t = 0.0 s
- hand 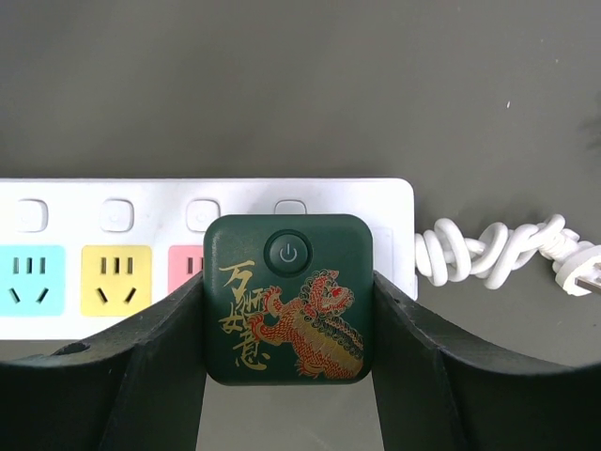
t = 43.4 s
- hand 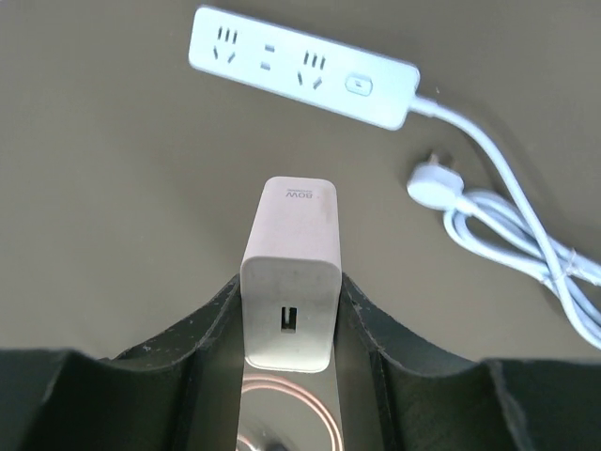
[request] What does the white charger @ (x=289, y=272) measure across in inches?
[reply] ~1.2 inches
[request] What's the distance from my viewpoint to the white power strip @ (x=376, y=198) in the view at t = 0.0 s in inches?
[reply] ~6.8 inches
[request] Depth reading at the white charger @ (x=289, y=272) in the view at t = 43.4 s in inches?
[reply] ~4.3 inches
